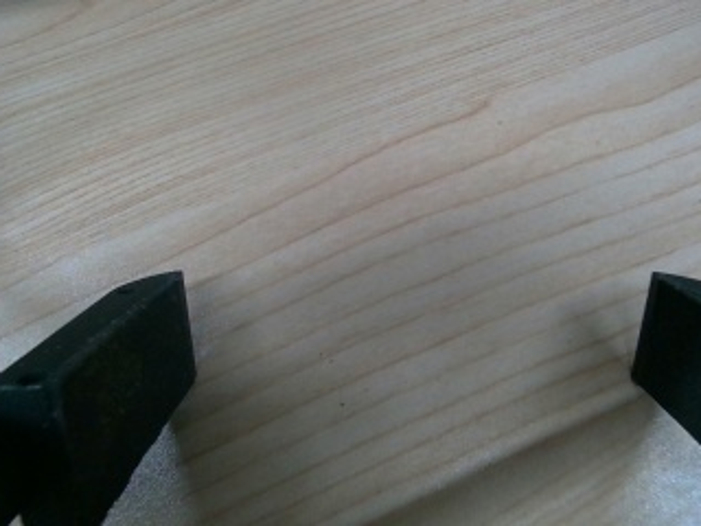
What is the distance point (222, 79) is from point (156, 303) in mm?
86

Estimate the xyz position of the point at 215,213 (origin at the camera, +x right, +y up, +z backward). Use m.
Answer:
(-0.033, 0.012, -0.120)

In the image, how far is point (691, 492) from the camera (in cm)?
8.4

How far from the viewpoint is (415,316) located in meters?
0.11

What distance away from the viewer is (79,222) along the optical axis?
0.389 ft

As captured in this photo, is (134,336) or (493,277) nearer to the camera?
(134,336)

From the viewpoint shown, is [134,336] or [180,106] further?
[180,106]

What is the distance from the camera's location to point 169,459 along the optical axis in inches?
3.55

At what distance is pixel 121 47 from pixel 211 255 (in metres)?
0.08

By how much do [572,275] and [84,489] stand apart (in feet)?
0.34

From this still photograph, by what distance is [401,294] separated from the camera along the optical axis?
109mm

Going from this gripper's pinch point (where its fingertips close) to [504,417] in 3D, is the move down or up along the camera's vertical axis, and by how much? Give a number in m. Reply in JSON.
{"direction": "down", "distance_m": 0.024}

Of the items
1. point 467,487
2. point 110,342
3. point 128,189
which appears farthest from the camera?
point 128,189

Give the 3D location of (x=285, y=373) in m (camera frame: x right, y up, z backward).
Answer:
(-0.014, -0.024, -0.102)

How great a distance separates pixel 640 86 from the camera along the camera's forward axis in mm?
136

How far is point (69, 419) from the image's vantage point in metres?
0.06

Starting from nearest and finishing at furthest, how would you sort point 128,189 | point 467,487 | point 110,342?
point 110,342 < point 467,487 < point 128,189

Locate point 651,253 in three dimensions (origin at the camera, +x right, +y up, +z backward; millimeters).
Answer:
(73, 2, -113)

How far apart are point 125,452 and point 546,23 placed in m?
0.16

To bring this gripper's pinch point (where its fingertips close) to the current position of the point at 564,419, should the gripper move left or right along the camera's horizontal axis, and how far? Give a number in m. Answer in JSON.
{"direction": "right", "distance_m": 0.031}

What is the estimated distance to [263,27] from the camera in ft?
0.49

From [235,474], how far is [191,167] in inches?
3.00

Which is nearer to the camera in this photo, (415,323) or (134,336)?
(134,336)

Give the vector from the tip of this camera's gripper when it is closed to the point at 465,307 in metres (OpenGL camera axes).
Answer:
(0.013, -0.003, 0.006)

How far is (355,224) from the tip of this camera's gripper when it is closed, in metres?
0.02

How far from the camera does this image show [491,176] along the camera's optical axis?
0.12 meters

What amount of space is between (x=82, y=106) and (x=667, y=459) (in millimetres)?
166
